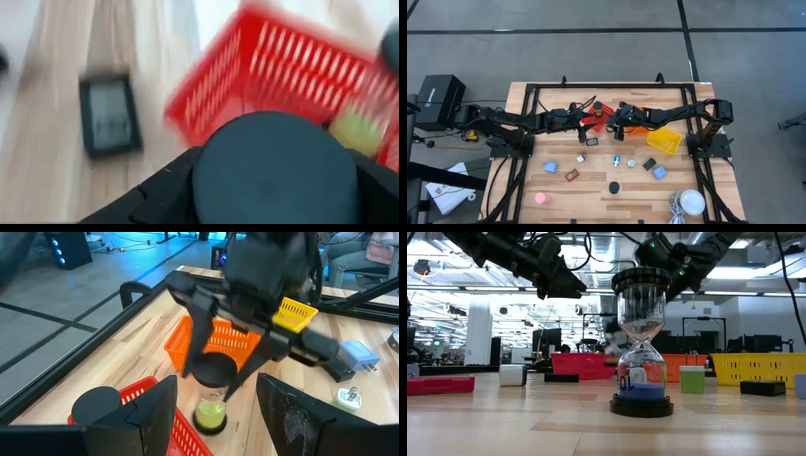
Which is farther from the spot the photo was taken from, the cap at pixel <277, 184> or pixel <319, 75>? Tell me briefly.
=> Pixel <319, 75> is more distant.
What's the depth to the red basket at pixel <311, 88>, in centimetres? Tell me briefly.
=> The camera is 24.5 centimeters from the red basket at pixel <311, 88>.
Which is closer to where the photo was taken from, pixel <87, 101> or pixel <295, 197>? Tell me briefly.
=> Pixel <295, 197>, by the look of it.
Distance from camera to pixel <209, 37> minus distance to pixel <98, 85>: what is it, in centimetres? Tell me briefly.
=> Around 5.0 centimeters, I think.
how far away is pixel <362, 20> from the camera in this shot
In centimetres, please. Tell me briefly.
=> Depth: 31.4 centimeters.
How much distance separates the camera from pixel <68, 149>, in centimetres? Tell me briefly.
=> Maybe 22.4 centimeters.
